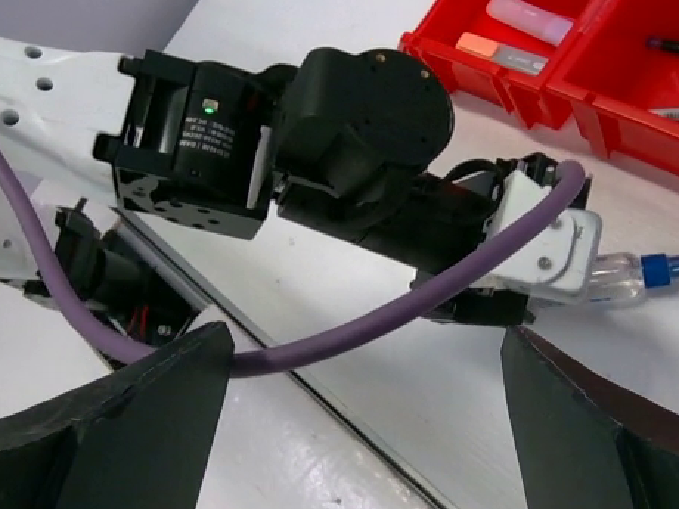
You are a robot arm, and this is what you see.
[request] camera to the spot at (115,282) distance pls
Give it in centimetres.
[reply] Relative to the camera, the spot at (115,282) sits at a depth of 60 centimetres.
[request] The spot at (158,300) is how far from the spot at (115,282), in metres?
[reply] Between the spot at (115,282) and the spot at (158,300), the distance is 0.05 metres.
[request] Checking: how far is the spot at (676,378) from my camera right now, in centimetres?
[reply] The camera is separated from the spot at (676,378) by 36 centimetres.
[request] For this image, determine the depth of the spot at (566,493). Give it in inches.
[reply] Measured from the camera, the spot at (566,493) is 4 inches away.
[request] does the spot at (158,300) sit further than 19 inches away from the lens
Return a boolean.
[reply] True
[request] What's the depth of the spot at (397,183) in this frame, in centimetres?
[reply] The camera sees the spot at (397,183) at a depth of 26 centimetres.
